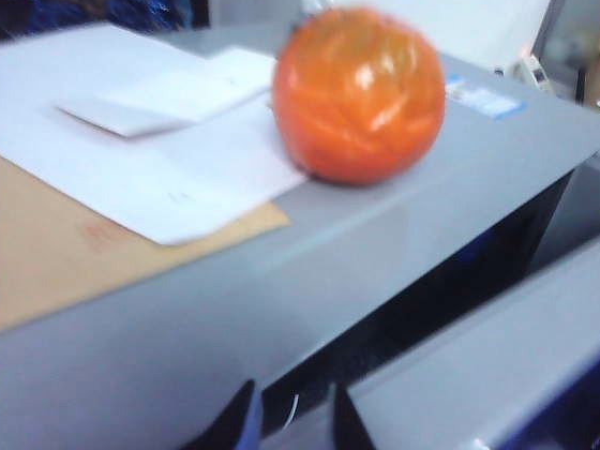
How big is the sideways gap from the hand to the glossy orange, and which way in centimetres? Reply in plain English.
My estimate is 1.4 cm to the right.

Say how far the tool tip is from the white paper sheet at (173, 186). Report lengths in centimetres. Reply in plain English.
It measures 12.5 cm.

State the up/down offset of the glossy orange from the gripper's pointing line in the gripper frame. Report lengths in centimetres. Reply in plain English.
2.5 cm up.

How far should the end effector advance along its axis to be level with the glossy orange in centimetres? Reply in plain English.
Approximately 11.2 cm.

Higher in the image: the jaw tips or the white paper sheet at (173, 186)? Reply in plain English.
In the image, the white paper sheet at (173, 186) appears higher than the jaw tips.

